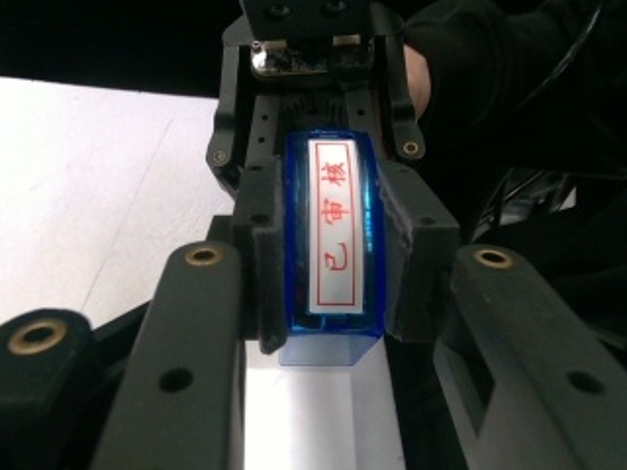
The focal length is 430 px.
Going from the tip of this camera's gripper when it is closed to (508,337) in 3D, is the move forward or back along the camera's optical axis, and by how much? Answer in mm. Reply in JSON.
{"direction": "back", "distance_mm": 46}

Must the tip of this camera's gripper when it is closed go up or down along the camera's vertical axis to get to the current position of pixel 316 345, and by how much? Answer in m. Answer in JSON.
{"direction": "down", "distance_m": 0.036}

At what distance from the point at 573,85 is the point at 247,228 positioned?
33.1 centimetres

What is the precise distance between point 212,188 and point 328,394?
211 millimetres

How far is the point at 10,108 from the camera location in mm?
434

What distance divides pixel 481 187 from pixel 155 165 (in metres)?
0.307

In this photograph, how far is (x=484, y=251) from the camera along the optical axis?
83 mm

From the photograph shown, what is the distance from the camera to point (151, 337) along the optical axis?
0.195ft

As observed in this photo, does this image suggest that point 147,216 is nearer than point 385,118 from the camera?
No

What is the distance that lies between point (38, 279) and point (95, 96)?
276mm

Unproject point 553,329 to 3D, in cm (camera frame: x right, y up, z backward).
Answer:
(3.5, -1.4, -6.3)

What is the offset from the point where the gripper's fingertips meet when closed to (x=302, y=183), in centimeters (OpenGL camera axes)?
(-0.3, 0.9, -0.2)

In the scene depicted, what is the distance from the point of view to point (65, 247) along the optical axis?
30.6 cm

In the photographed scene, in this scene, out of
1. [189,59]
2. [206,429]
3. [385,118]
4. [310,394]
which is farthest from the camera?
[189,59]

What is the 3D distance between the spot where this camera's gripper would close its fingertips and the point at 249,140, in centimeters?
6.5

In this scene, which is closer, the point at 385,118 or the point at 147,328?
the point at 147,328

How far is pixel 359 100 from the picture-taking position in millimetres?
162

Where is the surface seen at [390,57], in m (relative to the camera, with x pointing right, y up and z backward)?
(0.029, 0.068, -0.164)

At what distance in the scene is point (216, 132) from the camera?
16.1 cm

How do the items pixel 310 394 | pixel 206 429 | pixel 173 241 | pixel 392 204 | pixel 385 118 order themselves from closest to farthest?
pixel 206 429, pixel 392 204, pixel 385 118, pixel 310 394, pixel 173 241

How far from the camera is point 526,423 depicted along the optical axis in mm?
56

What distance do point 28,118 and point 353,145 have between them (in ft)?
1.453

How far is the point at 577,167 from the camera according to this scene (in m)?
0.358

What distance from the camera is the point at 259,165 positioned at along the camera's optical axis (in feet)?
0.375

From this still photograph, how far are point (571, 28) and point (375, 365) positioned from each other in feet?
0.906

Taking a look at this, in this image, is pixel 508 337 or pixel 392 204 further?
pixel 392 204

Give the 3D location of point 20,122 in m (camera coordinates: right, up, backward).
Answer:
(-0.299, 0.115, -0.418)
